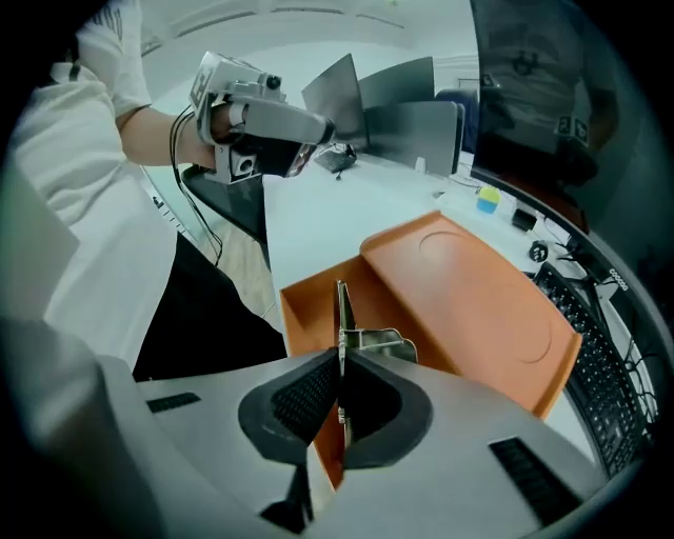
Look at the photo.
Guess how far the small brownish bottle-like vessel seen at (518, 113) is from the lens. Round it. I can't tell, because I don't see any small brownish bottle-like vessel.
Point to any container, then give the depth in centimetres. (475, 306), 12 cm
how far away is the spot at pixel (436, 254) from the camera in this shot
Round it. Approximately 17 cm.
Camera distance of the spot at pixel (310, 283)? Round it. Its depth is about 20 cm.
